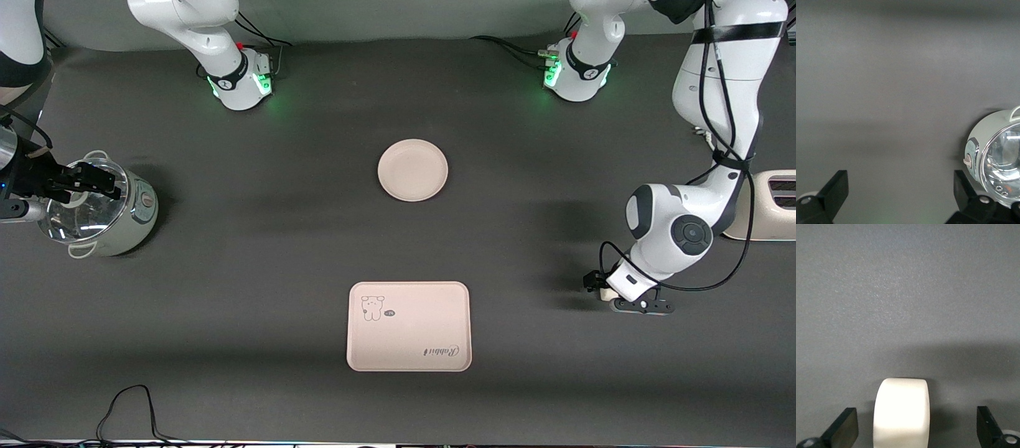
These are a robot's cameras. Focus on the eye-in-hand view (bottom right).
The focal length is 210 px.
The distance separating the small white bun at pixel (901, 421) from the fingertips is 3 centimeters.
